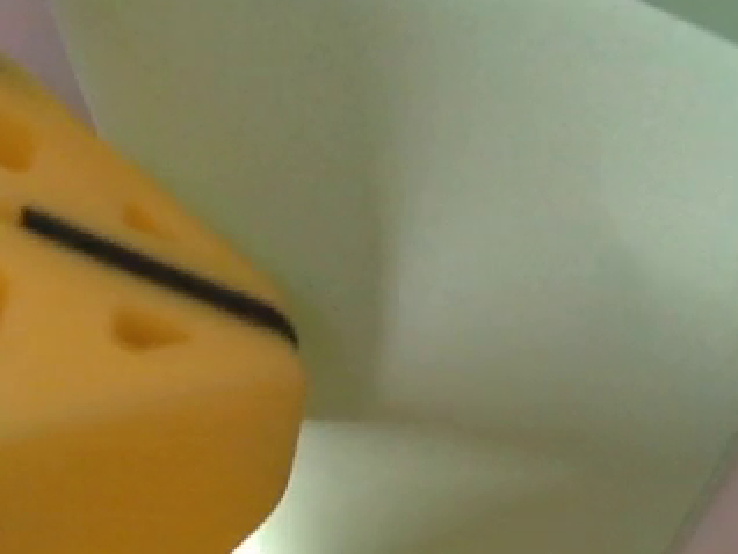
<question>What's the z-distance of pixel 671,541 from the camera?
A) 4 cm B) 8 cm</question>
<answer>B) 8 cm</answer>
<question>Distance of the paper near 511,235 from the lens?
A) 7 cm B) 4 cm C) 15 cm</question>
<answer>A) 7 cm</answer>
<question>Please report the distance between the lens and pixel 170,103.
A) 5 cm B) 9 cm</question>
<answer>B) 9 cm</answer>
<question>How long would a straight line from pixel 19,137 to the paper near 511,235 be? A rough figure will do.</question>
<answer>4 cm.</answer>
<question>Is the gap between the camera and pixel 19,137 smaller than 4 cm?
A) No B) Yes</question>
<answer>A) No</answer>
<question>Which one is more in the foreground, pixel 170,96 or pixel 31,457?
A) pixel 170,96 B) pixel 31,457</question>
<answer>B) pixel 31,457</answer>
